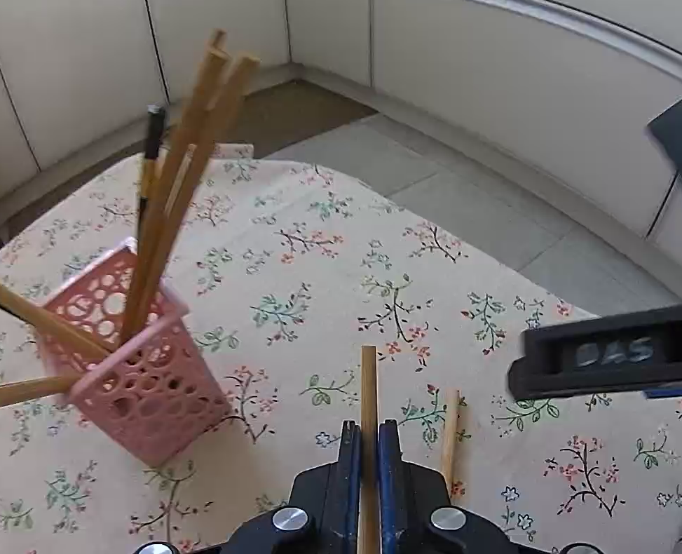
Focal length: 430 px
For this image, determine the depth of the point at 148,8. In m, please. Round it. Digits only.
0.87
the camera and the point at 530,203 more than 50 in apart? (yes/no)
No.
